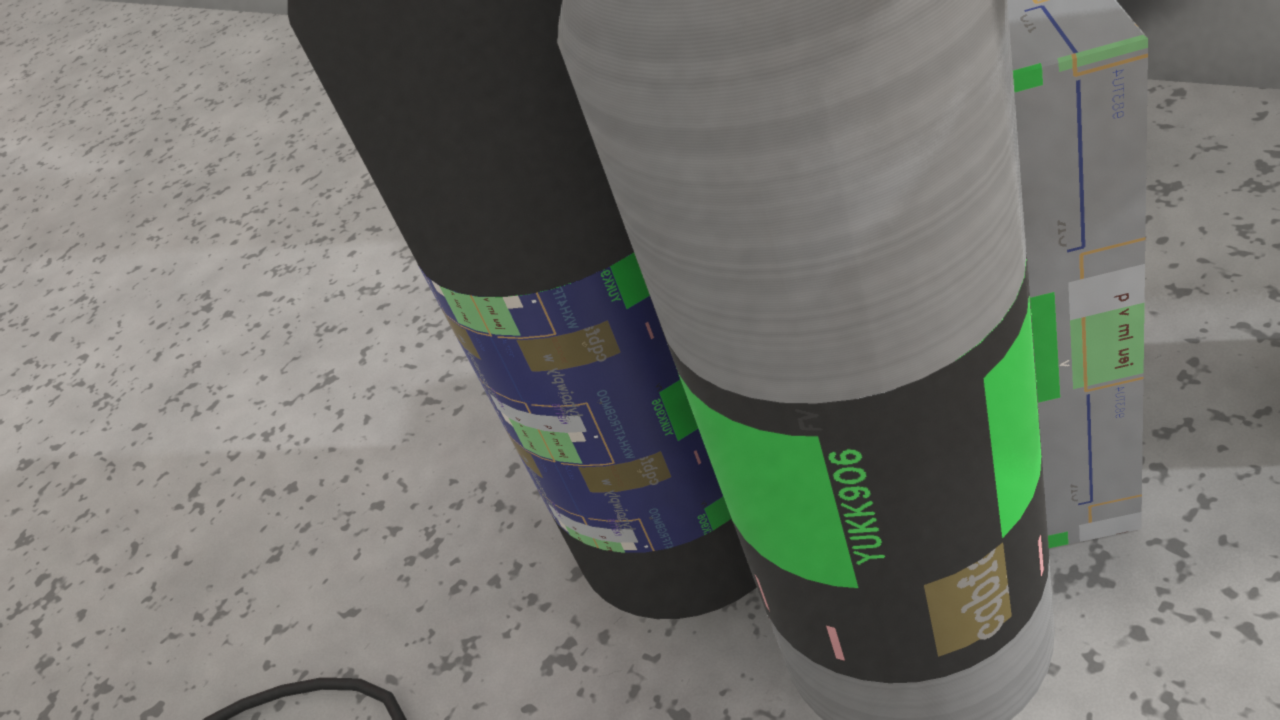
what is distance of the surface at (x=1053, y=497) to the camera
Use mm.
The camera is 361mm from the surface at (x=1053, y=497).
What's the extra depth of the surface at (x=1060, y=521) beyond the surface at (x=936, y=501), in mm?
Roughly 104mm farther from the camera.
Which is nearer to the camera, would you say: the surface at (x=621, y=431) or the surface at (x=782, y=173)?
Going with the surface at (x=782, y=173).
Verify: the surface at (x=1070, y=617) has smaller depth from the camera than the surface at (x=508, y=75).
No
